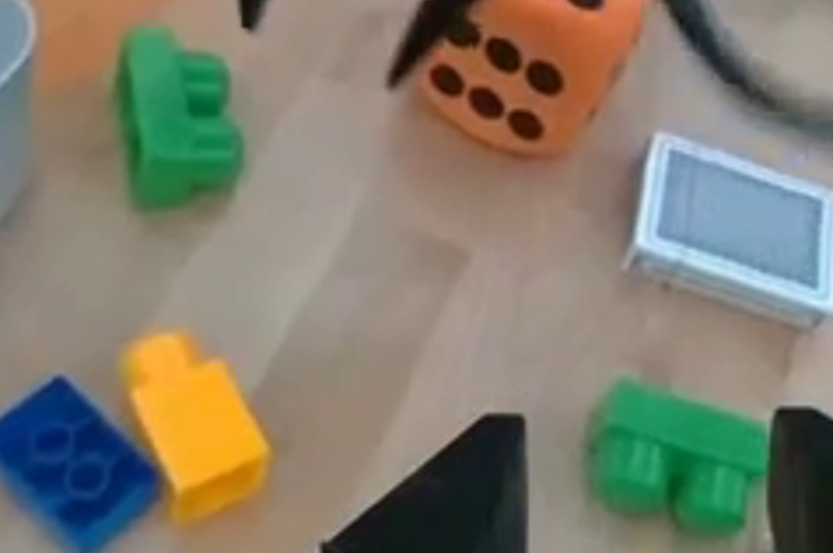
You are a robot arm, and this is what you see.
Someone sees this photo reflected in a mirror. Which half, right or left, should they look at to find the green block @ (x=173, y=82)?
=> right
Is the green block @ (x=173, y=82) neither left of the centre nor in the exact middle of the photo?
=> no
